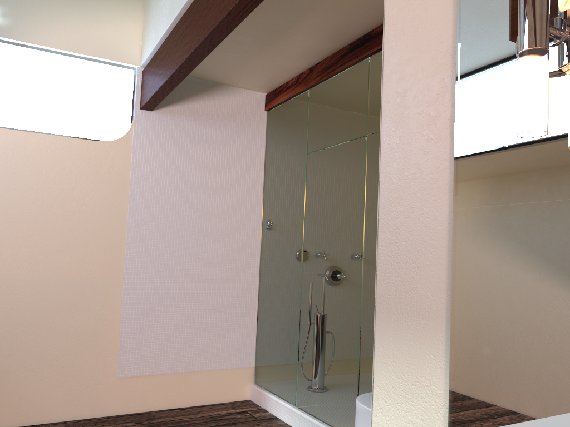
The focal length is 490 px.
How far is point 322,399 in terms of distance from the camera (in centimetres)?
315

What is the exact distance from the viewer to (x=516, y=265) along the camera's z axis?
2.59ft

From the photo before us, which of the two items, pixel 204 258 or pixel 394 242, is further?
pixel 204 258

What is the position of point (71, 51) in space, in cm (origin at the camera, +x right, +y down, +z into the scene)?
(-149, -127, 344)

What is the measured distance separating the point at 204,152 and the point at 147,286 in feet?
3.64

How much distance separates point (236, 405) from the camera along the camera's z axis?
12.6 feet

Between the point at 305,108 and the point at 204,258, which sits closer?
the point at 305,108

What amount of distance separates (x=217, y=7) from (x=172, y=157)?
1602mm

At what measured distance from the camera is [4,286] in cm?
316

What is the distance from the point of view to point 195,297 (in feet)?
12.4

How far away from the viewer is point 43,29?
336 cm

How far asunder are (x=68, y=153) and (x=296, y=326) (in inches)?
77.7

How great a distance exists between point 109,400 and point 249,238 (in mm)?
1573

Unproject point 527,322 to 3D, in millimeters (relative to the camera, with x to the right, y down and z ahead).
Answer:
(378, 139, 768)

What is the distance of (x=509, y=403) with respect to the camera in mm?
792

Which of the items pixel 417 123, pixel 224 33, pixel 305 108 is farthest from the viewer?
pixel 305 108

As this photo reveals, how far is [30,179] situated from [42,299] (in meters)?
0.80

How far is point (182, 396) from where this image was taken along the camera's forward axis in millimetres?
3732

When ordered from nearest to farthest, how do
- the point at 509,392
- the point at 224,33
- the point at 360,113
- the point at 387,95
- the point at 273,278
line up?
1. the point at 509,392
2. the point at 387,95
3. the point at 224,33
4. the point at 360,113
5. the point at 273,278

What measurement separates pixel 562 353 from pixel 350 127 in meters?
2.47

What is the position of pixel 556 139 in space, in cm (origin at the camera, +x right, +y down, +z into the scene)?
(41, -14, 75)

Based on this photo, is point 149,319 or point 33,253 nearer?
point 33,253

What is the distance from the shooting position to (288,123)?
377 centimetres
